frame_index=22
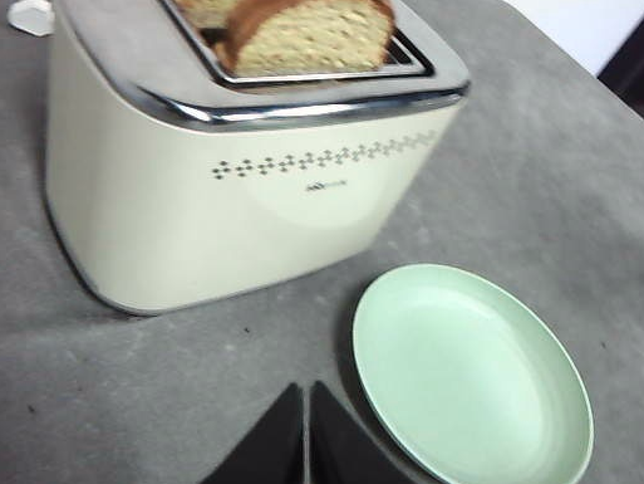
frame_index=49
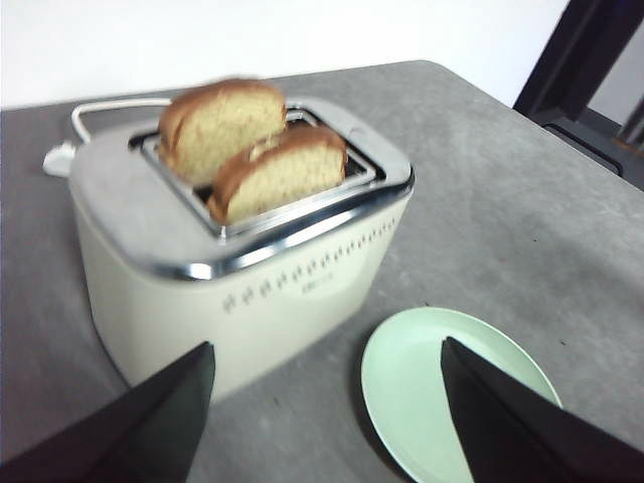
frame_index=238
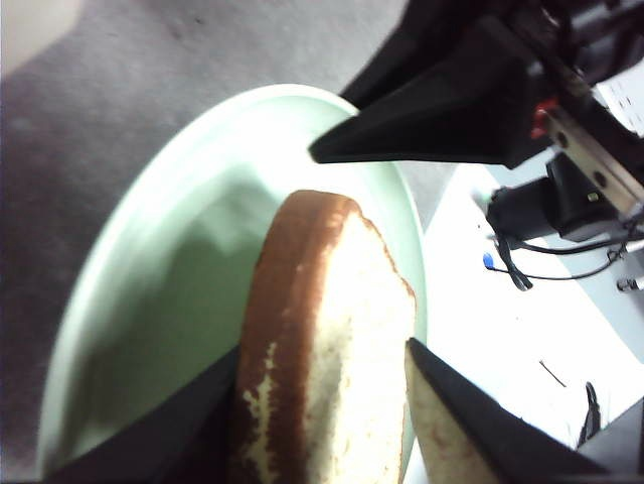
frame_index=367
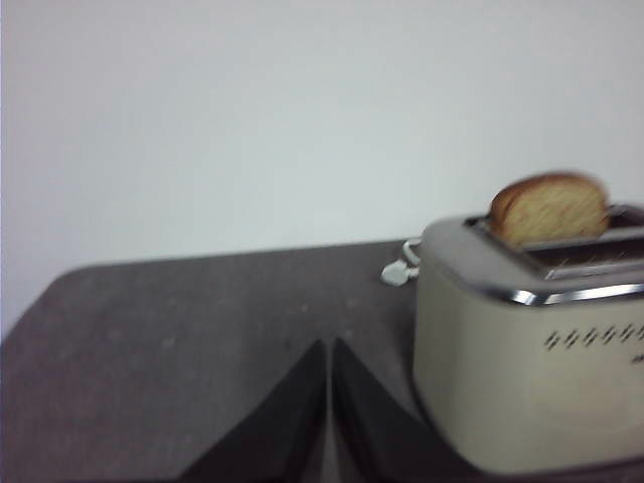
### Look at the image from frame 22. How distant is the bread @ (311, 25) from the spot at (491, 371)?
About 314 mm.

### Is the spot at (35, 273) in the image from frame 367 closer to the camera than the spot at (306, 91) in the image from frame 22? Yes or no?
No.

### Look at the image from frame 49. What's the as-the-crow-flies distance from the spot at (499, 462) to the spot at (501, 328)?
About 487 mm.

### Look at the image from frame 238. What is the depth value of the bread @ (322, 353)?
About 94 mm.

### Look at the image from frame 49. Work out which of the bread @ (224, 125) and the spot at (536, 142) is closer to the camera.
The bread @ (224, 125).

